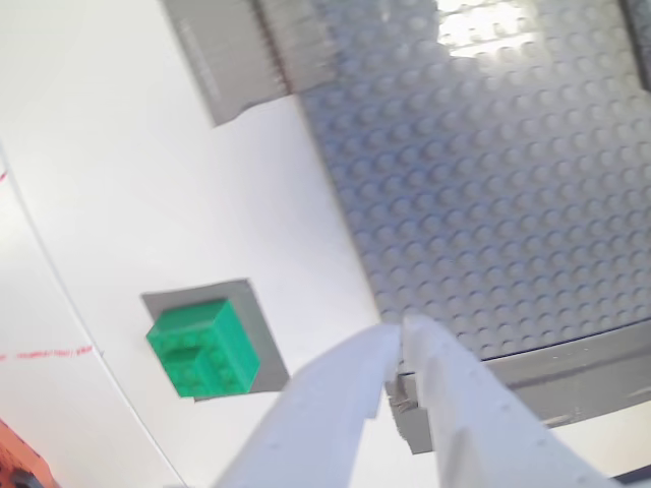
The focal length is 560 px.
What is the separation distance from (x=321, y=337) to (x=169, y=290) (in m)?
0.064

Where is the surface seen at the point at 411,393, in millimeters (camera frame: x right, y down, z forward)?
(22, 69, 215)

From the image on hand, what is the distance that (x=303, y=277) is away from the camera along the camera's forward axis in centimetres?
20.0

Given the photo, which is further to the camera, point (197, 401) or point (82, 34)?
point (197, 401)

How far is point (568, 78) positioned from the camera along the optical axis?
0.160m

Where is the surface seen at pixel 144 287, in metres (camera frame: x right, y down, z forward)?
(-0.086, 0.026, 0.211)

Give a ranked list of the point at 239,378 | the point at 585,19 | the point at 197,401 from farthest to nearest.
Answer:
1. the point at 197,401
2. the point at 239,378
3. the point at 585,19

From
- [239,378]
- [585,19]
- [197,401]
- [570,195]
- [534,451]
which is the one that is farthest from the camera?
[197,401]

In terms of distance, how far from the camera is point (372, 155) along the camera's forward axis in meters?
0.178

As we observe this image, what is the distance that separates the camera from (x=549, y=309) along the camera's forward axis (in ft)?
0.634

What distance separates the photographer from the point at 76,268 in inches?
8.35

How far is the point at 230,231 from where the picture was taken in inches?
7.72

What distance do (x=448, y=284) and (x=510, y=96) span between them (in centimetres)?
6.9

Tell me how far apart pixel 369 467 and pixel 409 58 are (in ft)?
0.591

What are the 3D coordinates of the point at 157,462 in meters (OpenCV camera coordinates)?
(-0.108, 0.130, 0.257)

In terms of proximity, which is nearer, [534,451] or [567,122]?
[534,451]

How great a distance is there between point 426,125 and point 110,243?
0.132m

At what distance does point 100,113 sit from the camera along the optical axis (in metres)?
0.183

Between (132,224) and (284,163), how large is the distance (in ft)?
0.222

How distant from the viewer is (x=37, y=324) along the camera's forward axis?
9.03 inches

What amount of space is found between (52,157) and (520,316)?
0.194 metres

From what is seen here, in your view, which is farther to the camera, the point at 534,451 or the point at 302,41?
the point at 302,41

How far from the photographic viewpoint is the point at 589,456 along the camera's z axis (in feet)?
0.734
